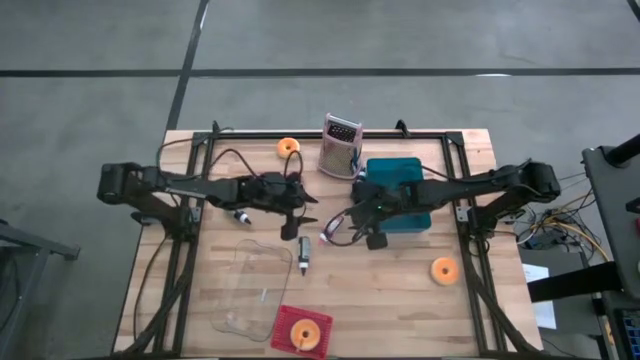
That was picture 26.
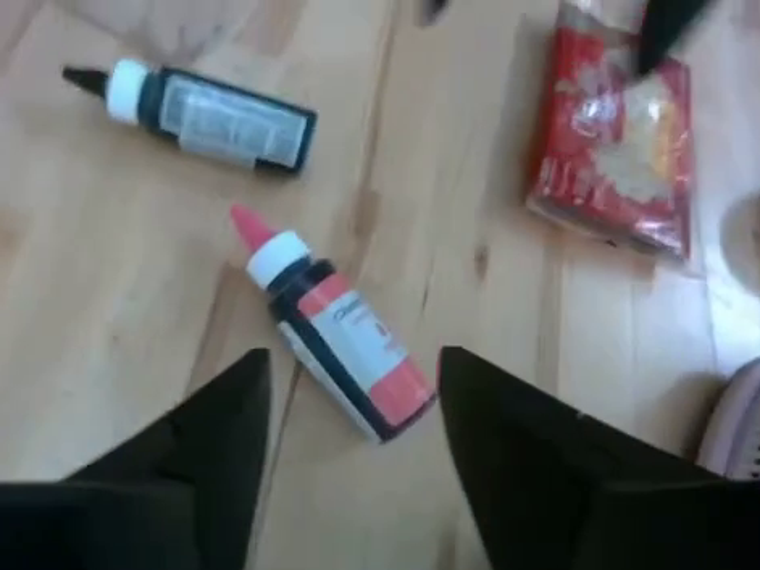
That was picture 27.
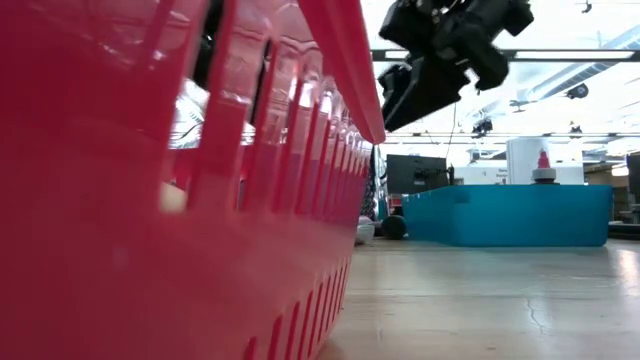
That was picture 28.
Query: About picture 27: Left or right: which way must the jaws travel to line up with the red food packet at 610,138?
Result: Right, that's it.
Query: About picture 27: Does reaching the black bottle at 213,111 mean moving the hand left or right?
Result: Left!
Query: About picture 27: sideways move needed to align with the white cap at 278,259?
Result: Approximately 2.7 cm to the left.
